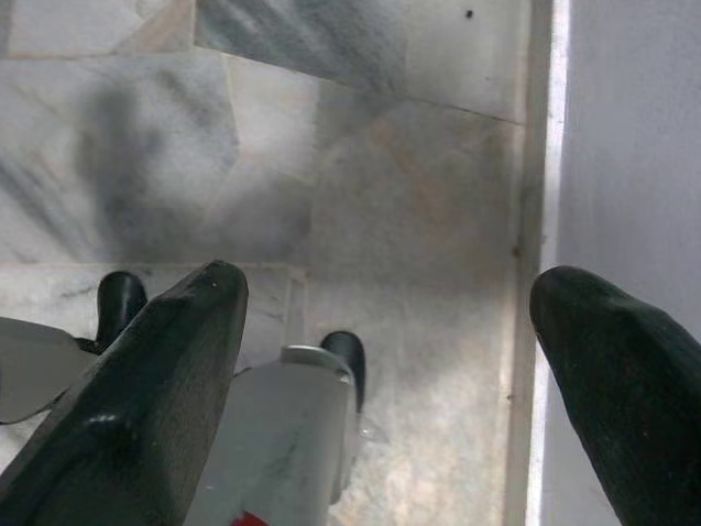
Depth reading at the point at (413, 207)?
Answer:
About 63.0 centimetres.
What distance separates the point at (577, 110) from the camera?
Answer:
It's about 50.4 centimetres away.
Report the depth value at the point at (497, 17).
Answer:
Estimated at 62.9 centimetres.
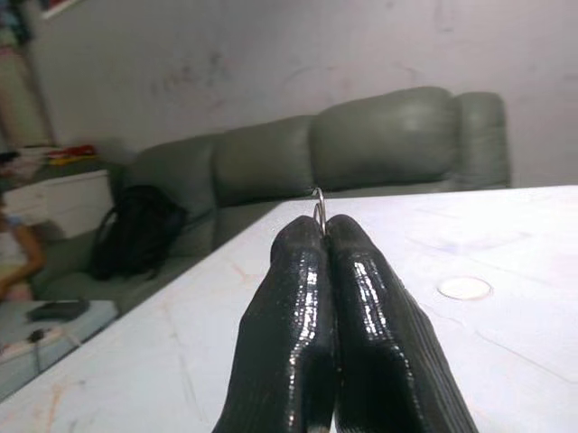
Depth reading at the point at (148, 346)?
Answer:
About 38.2 centimetres.
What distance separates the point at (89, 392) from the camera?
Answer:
It's about 32.5 centimetres away.
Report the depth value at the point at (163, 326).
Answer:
Estimated at 41.9 centimetres.
